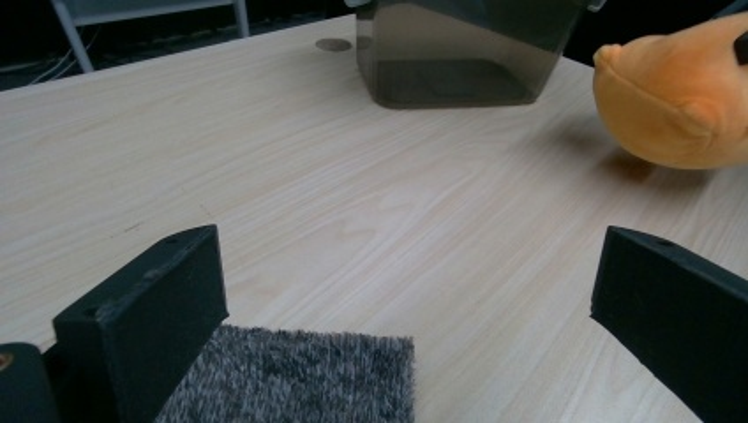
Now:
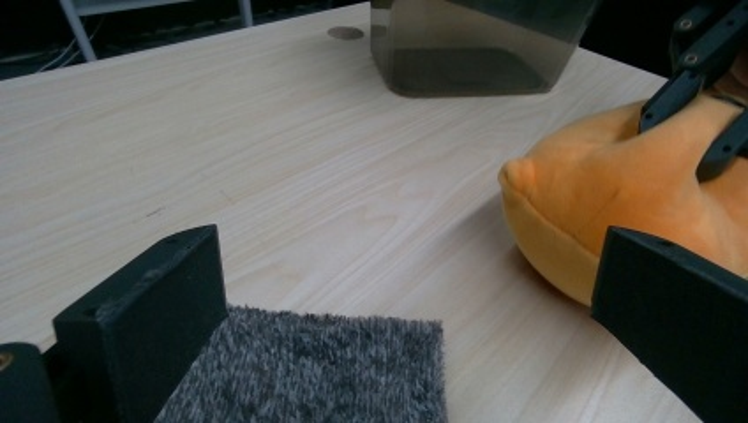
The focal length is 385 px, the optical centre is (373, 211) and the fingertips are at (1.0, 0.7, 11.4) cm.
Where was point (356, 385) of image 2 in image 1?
[323, 404]
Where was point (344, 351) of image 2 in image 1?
[314, 368]
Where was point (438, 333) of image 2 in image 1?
[408, 350]
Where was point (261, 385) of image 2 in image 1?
[228, 404]
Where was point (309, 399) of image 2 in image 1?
[276, 418]
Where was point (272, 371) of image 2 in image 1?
[240, 389]
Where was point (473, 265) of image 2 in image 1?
[450, 279]
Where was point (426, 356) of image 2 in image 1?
[395, 373]
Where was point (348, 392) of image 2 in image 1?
[315, 410]
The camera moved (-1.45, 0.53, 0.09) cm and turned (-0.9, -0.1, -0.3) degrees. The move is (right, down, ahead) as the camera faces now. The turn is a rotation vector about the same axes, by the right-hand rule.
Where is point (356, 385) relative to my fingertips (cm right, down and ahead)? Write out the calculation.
Same point in image 1: (323, 404)
Lens distortion: small
With the camera's turn undone = (323, 404) rotated by (0.9, 0.1, 0.3) degrees = (323, 396)
Disparity in x = 323 - 356 = -33 px
Pixels from centre = 323 - 373 = -50 px
Depth = (focal length * move right - pixels from centre * move ahead) / disparity = (385 * (-1.45) - (-50) * 0.09) / (-33) = (-558.25 - (-4.5)) / (-33) = -553.75 / (-33) = 16.8 cm
Right of the camera = (x - centre x) * depth / focal length = (356 - 373) * 16.8 / 385 = -0.7 cm
Down from the camera = (y - centre y) * depth / focal length = (385 - 211) * 16.8 / 385 = 7.6 cm
From the fingertips = (right, down, depth) - fingertips = (-0.7, 7.6, 16.8) - (1.0, 0.7, 11.4) = (-1.7, 6.9, 5.4) cm
If I closed now, would that point be between the fingertips? no
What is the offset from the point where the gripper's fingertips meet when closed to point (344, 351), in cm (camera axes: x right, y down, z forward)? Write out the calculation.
Same point in image 1: (314, 368)
Lens distortion: small
With the camera's turn undone = (314, 368) rotated by (0.9, 0.1, 0.3) degrees = (314, 361)
Disparity in x = 314 - 344 = -30 px
Pixels from centre = 314 - 373 = -59 px
Depth = (focal length * move right - pixels from centre * move ahead) / disparity = (385 * (-1.45) - (-59) * 0.09) / (-30) = (-558.25 - (-5.31)) / (-30) = -552.94 / (-30) = 18.4 cm
Right of the camera = (x - centre x) * depth / focal length = (344 - 373) * 18.4 / 385 = -1.4 cm
Down from the camera = (y - centre y) * depth / focal length = (351 - 211) * 18.4 / 385 = 6.7 cm
From the fingertips = (right, down, depth) - fingertips = (-1.4, 6.7, 18.4) - (1.0, 0.7, 11.4) = (-2.4, 6.0, 7.0) cm
If I closed now, would that point be between the fingertips? no
